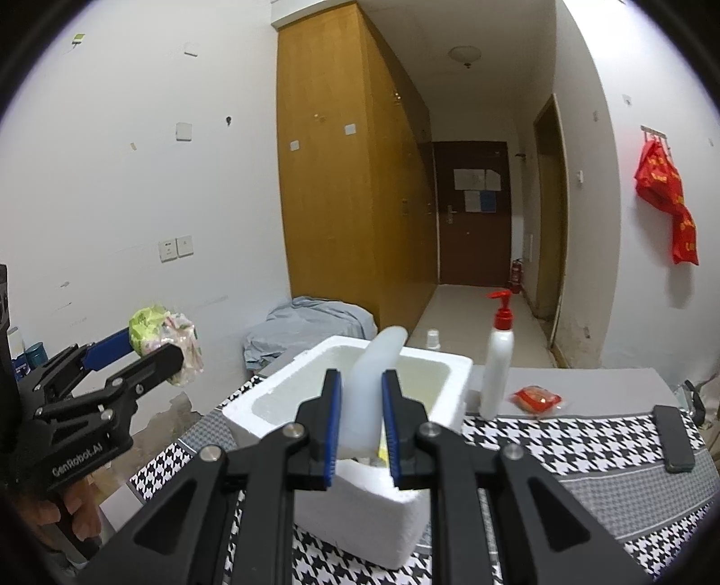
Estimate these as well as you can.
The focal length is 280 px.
1. Along the viewing direction, how far away is the translucent white soft roll located at (368, 387)?
Options: 0.12 metres | 0.47 metres | 0.24 metres
0.12 metres
2. please estimate depth for the spot at (409, 266)
Options: 1.01 metres | 0.46 metres | 2.21 metres
2.21 metres
3. Which of the spot at (279, 464) or the spot at (311, 150) is the shorter distance from the camera?
Options: the spot at (311, 150) | the spot at (279, 464)
the spot at (279, 464)
4. How far is the spot at (326, 307) from me, looking through this camera?
Options: 1.57 metres | 4.33 metres | 2.61 metres
1.57 metres
5. Going by depth from the camera, is the spot at (227, 465) the nearer one relative to the spot at (547, 308)?
Options: Yes | No
Yes
